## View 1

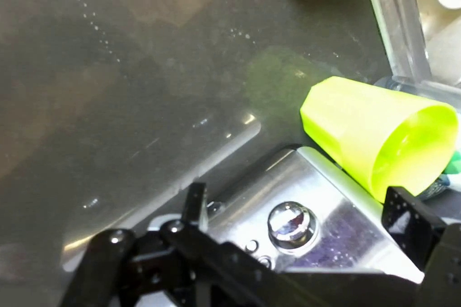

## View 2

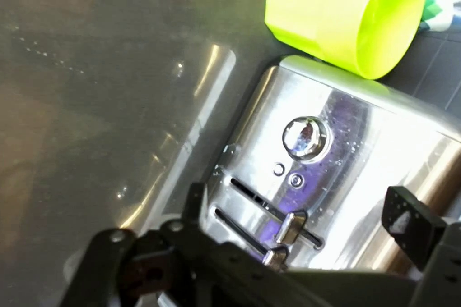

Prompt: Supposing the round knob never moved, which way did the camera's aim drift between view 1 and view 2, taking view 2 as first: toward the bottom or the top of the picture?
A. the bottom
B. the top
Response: B. the top

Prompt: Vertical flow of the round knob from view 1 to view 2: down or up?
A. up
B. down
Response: A. up

